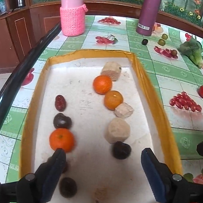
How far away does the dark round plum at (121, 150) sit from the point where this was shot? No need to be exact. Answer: 17 cm.
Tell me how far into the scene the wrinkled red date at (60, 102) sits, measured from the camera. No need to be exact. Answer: 21 cm.
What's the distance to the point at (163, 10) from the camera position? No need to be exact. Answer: 97 cm.
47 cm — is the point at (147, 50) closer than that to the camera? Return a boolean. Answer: True
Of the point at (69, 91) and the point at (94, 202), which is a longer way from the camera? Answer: The point at (69, 91).
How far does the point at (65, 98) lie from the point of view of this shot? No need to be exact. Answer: 23 cm.
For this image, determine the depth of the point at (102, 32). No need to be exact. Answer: 43 cm.
